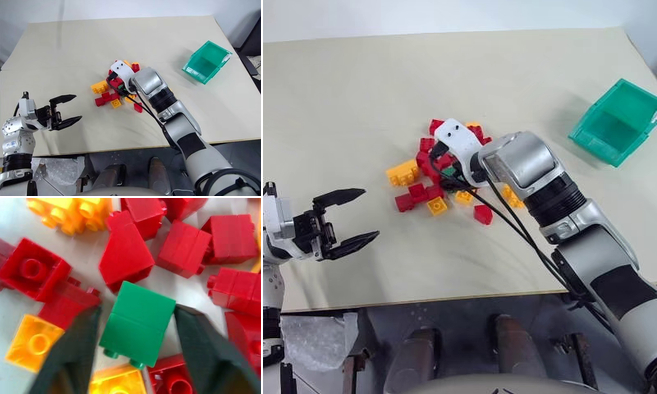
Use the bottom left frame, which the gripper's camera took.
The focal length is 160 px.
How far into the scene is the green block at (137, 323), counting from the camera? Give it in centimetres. 9.0 cm
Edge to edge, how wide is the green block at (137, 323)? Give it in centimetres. 3.2 cm
